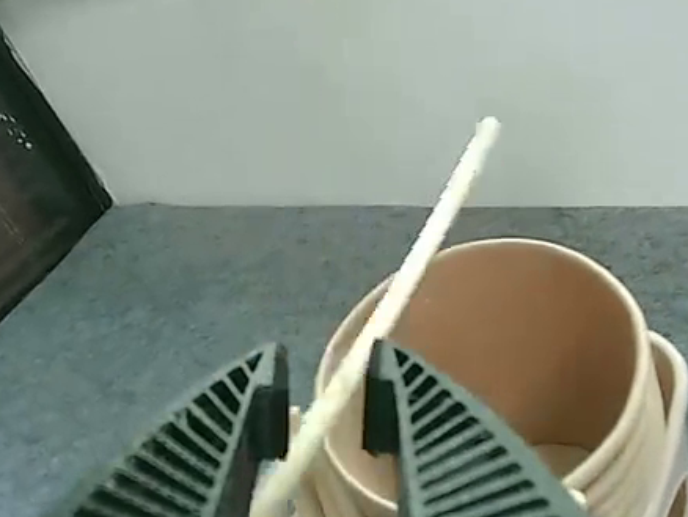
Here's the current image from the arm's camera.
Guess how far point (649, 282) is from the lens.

405 millimetres

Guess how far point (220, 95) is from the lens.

550 millimetres

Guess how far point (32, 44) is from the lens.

613 millimetres

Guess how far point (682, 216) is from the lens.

434 millimetres

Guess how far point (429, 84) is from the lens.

456 millimetres

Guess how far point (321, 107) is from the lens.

513 millimetres

